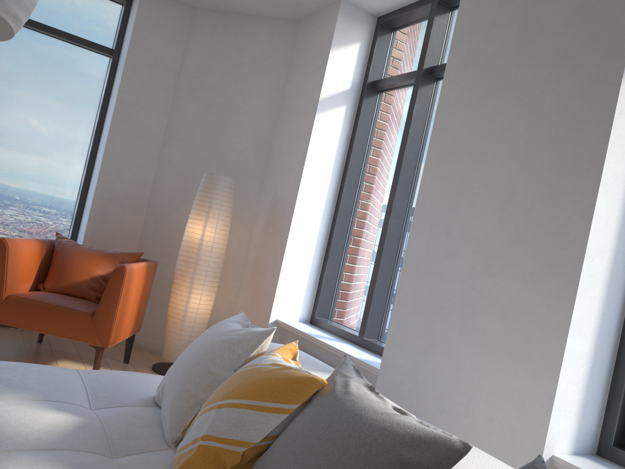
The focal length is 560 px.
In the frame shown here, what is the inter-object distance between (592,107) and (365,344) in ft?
6.60

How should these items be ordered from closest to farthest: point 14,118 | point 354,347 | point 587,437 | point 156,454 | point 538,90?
point 156,454 < point 587,437 < point 538,90 < point 354,347 < point 14,118

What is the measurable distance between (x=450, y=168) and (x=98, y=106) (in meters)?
3.54

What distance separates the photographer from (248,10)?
4688 millimetres

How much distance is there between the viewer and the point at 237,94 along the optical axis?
4.73 m

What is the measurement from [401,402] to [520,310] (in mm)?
803

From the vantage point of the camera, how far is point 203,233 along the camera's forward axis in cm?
414

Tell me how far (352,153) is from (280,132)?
0.68 metres

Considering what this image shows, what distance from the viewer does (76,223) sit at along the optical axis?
489 cm

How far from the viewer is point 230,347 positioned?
194cm

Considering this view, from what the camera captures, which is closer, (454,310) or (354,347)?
(454,310)

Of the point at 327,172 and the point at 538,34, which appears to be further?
the point at 327,172

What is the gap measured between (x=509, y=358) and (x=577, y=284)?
0.41 meters

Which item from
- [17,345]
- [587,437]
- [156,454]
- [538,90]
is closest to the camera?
[156,454]

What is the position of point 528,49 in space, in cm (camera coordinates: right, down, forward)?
(97, -83, 250)

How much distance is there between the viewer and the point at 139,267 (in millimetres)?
3793

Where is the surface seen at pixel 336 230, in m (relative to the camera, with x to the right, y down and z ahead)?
(0.18, -0.03, 4.18)

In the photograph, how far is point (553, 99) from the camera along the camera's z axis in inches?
91.8

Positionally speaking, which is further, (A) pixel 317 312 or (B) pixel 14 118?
(B) pixel 14 118

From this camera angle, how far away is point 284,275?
4.05 meters

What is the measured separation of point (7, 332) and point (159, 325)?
115 centimetres

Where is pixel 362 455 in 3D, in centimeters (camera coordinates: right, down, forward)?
(11, 50, 126)

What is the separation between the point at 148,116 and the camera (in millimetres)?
4780
